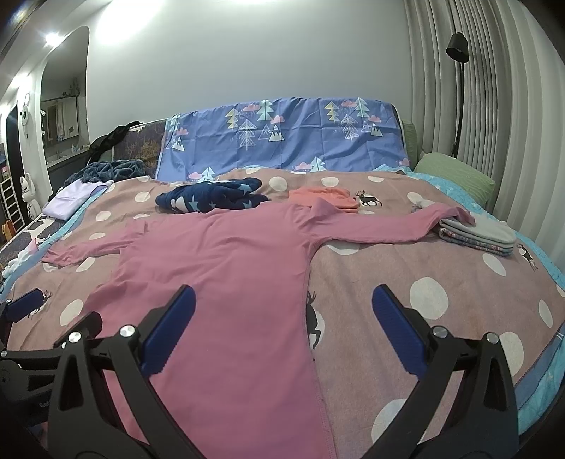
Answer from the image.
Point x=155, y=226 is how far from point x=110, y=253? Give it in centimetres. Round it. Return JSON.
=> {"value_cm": 14}
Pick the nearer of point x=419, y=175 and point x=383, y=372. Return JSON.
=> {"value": "point x=383, y=372"}
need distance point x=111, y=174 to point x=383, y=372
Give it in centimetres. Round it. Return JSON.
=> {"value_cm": 142}
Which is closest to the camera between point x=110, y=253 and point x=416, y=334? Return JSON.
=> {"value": "point x=416, y=334"}
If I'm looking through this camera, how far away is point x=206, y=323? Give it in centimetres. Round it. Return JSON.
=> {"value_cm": 26}
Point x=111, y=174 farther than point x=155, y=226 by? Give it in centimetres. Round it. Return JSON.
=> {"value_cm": 46}
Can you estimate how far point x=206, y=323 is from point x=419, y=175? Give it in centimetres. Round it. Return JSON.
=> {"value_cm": 107}
